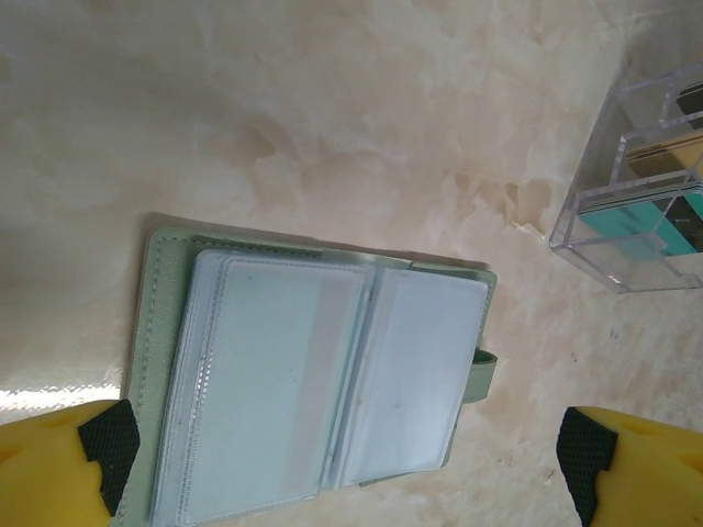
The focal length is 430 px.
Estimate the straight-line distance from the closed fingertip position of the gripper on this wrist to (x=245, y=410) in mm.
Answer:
64

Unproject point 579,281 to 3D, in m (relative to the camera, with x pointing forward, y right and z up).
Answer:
(0.268, 0.147, -0.009)

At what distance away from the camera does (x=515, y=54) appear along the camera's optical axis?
0.625ft

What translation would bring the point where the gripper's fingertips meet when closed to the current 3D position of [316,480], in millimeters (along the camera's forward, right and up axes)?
(79, -12, -51)

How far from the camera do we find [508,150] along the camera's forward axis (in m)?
0.203

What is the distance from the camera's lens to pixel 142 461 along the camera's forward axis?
0.133 meters

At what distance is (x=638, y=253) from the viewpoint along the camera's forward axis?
278 millimetres

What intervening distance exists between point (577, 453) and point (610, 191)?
7.41 inches

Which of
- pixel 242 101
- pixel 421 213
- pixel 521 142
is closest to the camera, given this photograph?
pixel 242 101

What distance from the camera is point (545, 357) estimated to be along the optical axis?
26.8 cm

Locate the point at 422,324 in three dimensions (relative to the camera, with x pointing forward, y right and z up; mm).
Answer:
(186, 34, -25)

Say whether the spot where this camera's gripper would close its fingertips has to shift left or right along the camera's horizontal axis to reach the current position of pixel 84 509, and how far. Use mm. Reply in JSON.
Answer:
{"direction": "left", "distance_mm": 48}

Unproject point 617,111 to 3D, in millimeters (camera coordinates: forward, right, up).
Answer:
(246, 157, 90)

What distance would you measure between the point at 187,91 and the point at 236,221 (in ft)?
0.132

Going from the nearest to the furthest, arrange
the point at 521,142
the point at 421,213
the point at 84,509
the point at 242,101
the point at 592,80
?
the point at 84,509 → the point at 242,101 → the point at 421,213 → the point at 521,142 → the point at 592,80

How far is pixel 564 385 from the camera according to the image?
0.953ft

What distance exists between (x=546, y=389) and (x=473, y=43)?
21.3 cm

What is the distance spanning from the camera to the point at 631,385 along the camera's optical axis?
357mm

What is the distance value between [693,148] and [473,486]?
0.710 feet

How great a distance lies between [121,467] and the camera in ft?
0.294

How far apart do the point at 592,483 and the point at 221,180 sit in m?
0.121

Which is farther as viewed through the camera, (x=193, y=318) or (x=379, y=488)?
(x=379, y=488)

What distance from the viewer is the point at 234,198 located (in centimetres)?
13.7

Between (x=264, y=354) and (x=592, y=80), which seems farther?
(x=592, y=80)

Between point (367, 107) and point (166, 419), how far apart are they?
124 millimetres

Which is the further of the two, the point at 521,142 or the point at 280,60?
the point at 521,142

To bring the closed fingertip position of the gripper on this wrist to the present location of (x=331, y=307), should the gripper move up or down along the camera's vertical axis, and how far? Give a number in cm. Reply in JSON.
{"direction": "up", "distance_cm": 1.9}
